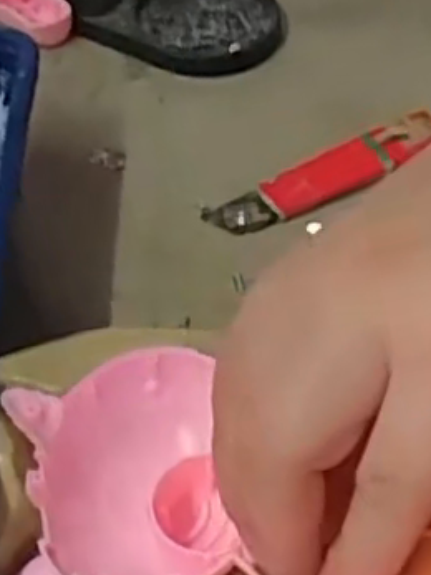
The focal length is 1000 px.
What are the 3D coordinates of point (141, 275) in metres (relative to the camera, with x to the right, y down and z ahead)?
(-0.026, -0.004, 0.367)

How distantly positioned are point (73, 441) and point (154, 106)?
198 mm

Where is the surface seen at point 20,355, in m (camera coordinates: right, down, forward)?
(-0.054, 0.019, 0.285)

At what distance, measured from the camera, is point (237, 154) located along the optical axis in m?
0.419

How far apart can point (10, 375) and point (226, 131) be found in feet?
0.597

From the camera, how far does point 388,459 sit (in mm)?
197

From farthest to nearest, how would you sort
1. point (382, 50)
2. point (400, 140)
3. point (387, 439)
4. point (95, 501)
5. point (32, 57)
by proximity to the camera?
point (382, 50) > point (400, 140) > point (32, 57) > point (95, 501) > point (387, 439)

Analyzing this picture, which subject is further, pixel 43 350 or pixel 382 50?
pixel 382 50

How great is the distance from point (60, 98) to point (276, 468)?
27.5 centimetres

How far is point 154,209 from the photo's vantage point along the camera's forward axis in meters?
0.392

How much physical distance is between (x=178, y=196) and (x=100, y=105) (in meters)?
0.066

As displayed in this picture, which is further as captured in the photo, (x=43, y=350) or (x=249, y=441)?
(x=43, y=350)

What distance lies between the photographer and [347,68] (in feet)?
1.463

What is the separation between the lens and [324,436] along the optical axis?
0.198m

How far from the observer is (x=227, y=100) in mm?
440

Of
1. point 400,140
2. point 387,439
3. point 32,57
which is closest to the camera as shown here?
point 387,439

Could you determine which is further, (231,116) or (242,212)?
(231,116)

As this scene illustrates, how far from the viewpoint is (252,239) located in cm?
37.9

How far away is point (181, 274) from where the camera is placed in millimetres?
368

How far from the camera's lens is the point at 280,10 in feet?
1.555

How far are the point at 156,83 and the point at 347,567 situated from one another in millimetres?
280

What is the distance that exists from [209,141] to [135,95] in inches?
1.55

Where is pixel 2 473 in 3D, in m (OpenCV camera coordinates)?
(-0.057, 0.050, 0.269)
